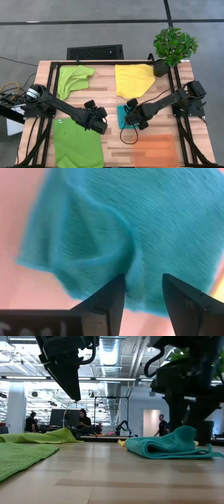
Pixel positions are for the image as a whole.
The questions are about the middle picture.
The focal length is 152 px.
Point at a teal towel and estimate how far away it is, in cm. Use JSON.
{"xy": [133, 233], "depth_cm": 13.5}
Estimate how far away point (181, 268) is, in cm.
16.0
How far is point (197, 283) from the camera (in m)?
0.173
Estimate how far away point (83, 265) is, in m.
0.128
